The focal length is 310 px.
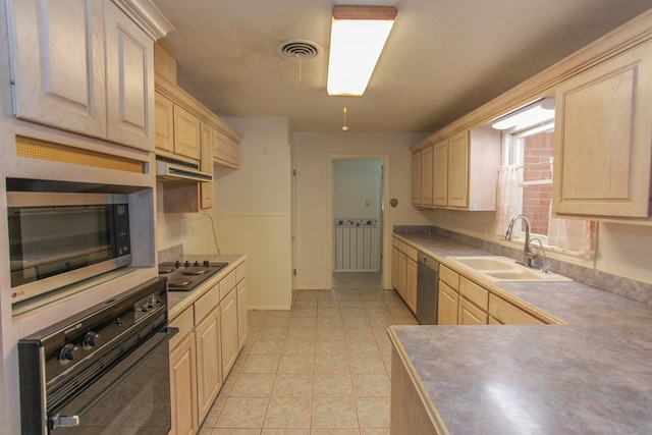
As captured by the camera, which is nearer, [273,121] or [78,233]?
[78,233]

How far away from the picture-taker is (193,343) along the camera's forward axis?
1754 millimetres

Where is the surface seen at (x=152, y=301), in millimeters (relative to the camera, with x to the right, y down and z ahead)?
(-733, 353, 1312)

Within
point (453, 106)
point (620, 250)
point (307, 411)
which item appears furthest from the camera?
point (453, 106)

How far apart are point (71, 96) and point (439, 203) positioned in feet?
11.4

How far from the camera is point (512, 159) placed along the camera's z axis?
2.93m

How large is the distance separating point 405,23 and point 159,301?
1.92 meters

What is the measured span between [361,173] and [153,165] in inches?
195

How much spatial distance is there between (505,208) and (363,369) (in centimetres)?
192

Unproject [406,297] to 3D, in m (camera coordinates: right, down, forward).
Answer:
(1.04, 1.04, 4.01)

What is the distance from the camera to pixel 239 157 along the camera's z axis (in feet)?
12.7

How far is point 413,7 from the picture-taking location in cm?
160

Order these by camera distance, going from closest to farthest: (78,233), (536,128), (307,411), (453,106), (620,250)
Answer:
(78,233) < (620,250) < (307,411) < (536,128) < (453,106)

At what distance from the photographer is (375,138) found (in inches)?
187

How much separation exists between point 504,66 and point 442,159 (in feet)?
4.40

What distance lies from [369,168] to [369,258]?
177 centimetres

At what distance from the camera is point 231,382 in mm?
2438

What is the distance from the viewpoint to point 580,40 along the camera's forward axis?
6.25 ft

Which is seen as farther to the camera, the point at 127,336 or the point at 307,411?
the point at 307,411

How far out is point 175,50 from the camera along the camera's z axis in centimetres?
206

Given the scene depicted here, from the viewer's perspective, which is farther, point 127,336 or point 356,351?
point 356,351

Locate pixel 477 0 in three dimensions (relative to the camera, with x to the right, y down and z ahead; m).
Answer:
(0.75, -1.08, 1.54)

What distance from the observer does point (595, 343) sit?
1.14 m
